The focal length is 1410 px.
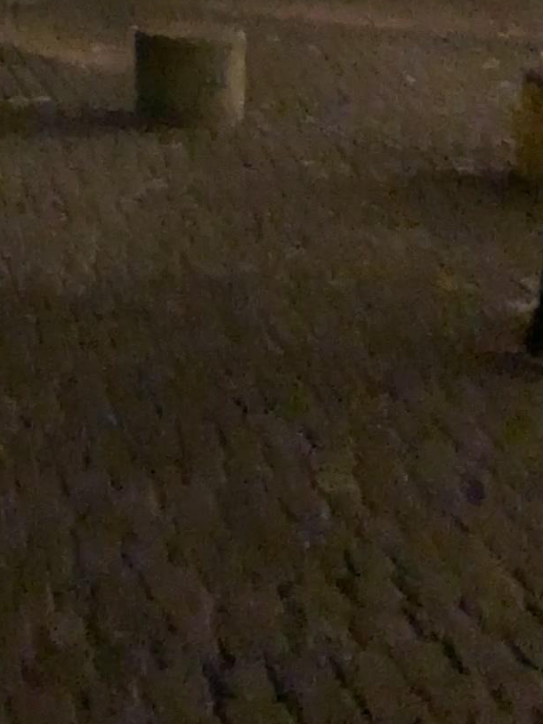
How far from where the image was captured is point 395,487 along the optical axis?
2882mm

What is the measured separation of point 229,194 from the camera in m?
4.94

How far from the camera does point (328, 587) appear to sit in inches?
98.8

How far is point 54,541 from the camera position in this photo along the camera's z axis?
103 inches

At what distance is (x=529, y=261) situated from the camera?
14.3 ft

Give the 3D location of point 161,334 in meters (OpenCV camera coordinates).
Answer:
(-0.28, -0.07, 3.64)

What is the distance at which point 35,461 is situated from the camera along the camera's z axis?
2.93 meters

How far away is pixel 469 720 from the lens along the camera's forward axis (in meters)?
2.18

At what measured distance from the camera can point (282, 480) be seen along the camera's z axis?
2884 millimetres

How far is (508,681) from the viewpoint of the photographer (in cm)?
228
